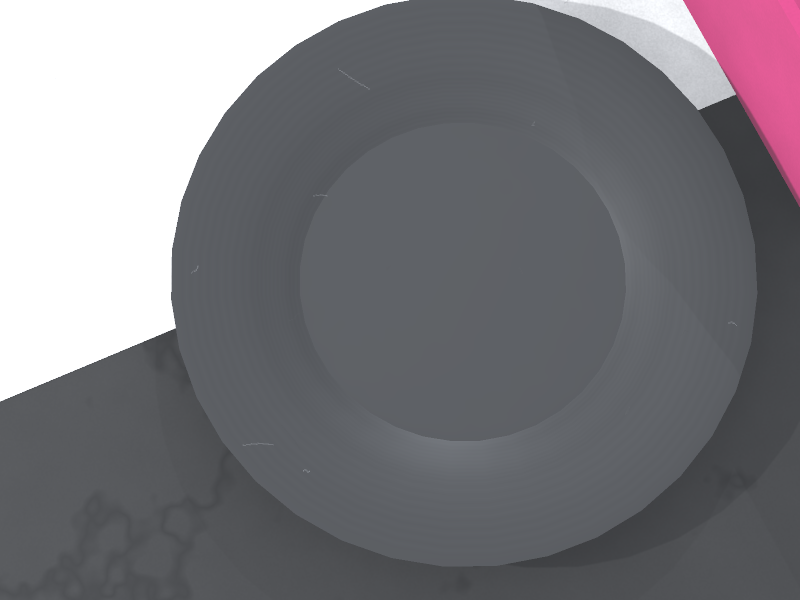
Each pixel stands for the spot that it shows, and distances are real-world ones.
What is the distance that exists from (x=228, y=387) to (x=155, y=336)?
0.033 metres

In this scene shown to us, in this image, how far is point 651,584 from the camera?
0.567 metres

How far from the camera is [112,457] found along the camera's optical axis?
0.574 metres

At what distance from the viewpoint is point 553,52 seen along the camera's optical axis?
0.589m

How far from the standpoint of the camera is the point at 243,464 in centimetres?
55.9

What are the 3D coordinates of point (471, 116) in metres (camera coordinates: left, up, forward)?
(-0.023, 0.059, 0.592)

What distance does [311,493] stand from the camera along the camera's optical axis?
1.831ft

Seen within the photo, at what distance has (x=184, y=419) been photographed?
57.7 centimetres

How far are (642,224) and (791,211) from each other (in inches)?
1.96

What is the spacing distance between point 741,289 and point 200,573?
7.40 inches

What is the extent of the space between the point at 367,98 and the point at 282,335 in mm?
81

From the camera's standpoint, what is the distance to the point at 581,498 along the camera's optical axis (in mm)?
559

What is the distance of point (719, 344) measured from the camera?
56.8 centimetres

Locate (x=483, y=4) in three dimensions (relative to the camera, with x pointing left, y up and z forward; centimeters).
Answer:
(-2.7, 9.4, 59.0)

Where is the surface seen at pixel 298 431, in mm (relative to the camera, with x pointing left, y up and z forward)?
(31, -40, 564)

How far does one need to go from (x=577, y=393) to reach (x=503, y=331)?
0.030 m

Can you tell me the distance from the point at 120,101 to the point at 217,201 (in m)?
0.051

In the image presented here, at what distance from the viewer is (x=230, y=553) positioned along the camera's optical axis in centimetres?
56.8
